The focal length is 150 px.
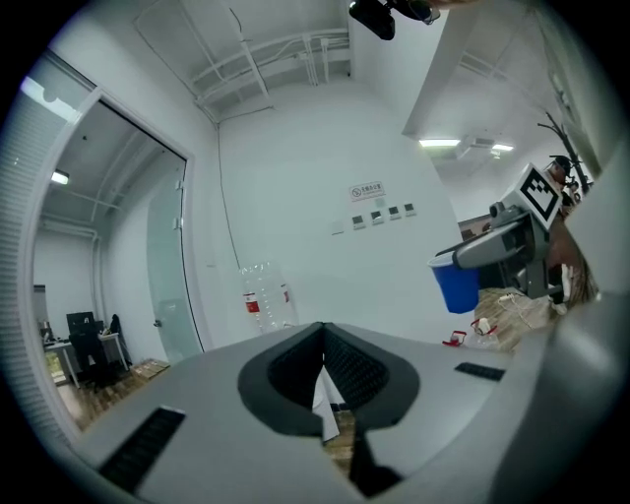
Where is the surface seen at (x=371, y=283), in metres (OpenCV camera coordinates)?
(0.367, 0.213, 0.953)

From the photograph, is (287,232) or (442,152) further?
(442,152)

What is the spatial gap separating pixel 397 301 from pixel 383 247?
38.8cm

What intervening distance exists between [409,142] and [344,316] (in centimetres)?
154.6

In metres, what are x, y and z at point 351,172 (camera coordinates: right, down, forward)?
(0.264, -0.597, 1.034)

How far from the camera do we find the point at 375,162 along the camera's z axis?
1.023 meters

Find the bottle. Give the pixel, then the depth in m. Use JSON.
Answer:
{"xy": [264, 294], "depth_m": 0.716}

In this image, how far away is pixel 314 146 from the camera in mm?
1087

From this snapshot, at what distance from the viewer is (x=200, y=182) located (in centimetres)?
102.4

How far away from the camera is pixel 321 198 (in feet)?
3.407

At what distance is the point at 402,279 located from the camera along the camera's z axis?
3.059 ft

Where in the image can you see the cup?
(456, 284)

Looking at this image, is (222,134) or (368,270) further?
(222,134)

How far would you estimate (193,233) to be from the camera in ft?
2.985

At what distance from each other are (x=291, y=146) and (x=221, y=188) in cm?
72.0

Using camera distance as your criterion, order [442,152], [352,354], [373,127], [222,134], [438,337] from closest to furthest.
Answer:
1. [352,354]
2. [438,337]
3. [373,127]
4. [222,134]
5. [442,152]

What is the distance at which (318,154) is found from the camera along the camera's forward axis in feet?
3.532

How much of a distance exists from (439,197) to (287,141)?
1.353m

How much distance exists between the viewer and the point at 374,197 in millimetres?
1001
